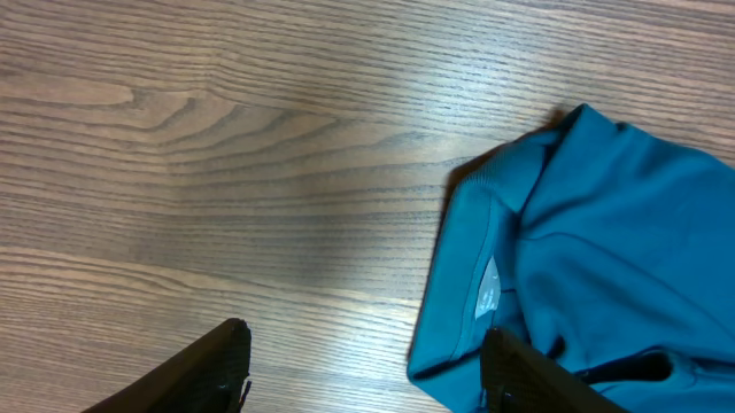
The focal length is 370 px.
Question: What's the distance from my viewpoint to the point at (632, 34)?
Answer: 0.221 metres

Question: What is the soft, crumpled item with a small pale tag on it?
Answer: A piece of fabric, possibly a garment

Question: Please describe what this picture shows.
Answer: A crumpled blue piece of fabric, possibly a garment, lies on a wood-grain surface at the right, with two black gripper fingers visible at the bottom edge.

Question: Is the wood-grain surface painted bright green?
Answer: No, it is brown.

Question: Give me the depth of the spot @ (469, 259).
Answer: 0.250 metres

